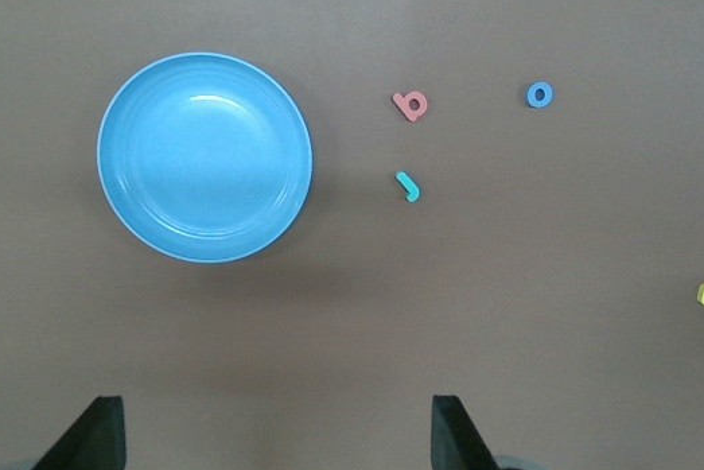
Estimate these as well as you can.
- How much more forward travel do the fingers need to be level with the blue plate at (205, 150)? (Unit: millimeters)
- I'd say 348 millimeters.
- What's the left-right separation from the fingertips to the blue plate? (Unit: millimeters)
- It comes to 94 millimeters to the left.
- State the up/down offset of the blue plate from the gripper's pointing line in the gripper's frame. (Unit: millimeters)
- 89 millimeters up.
